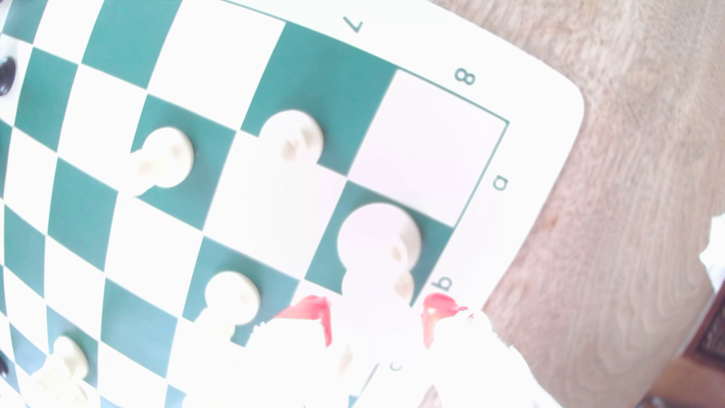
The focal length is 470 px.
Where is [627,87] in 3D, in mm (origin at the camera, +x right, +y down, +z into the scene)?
(83, -43, 132)

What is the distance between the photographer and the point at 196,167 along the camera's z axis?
0.460 feet

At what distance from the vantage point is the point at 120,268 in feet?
0.498

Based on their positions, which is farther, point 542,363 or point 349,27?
point 542,363

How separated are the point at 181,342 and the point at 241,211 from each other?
0.204 ft

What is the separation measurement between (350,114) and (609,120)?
8.5 cm

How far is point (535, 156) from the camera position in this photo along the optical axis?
0.454ft

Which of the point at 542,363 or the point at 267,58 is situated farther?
the point at 542,363

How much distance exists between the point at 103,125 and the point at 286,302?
93 millimetres

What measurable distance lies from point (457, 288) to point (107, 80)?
14.3 cm

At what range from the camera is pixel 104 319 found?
159 mm

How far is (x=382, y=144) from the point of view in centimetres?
13.8

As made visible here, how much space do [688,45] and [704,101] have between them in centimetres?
2.3

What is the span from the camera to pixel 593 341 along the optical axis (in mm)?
159

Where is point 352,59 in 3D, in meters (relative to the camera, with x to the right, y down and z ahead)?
(-0.008, -0.045, 0.131)

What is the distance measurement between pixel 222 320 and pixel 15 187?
0.401 feet

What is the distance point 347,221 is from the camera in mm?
142

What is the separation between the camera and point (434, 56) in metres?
0.130

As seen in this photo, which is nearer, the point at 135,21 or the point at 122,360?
the point at 135,21

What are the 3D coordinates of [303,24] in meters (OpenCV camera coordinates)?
(-0.023, -0.056, 0.127)

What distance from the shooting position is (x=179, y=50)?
0.422 ft
